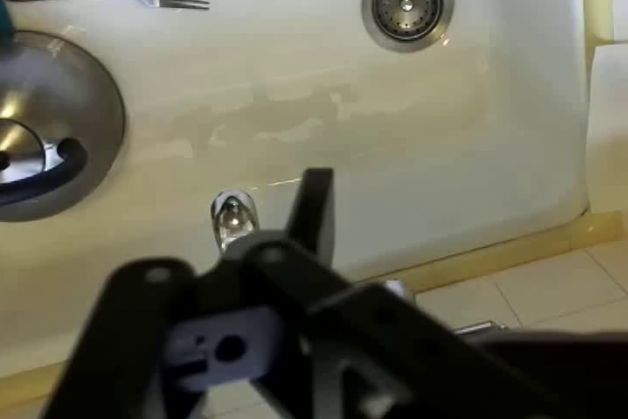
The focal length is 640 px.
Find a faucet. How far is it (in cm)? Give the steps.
Location: (233, 204)
Opposite edges: (228, 190), (238, 238)
Size in pixels = sqrt((238 - 228)**2 + (238 - 190)**2) = 49 px
True size ~ 3.0 cm
Depth = focal length * true size / size in pixels = 640 * 3.0 / 49 = 39.2 cm
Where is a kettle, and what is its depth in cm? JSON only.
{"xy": [6, 152], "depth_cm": 57.0}
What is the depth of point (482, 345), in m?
0.10
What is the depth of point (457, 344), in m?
0.09
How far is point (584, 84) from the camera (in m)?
0.66
